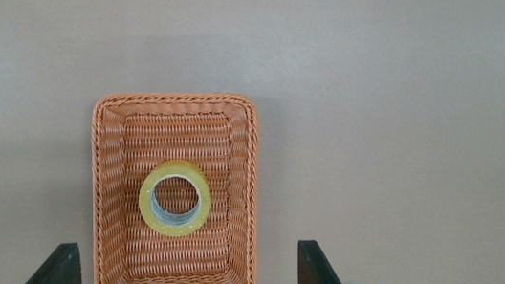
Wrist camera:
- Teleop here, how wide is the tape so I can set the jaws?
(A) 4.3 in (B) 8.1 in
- (A) 4.3 in
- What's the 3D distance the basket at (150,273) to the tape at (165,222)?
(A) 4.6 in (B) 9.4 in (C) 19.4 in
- (A) 4.6 in
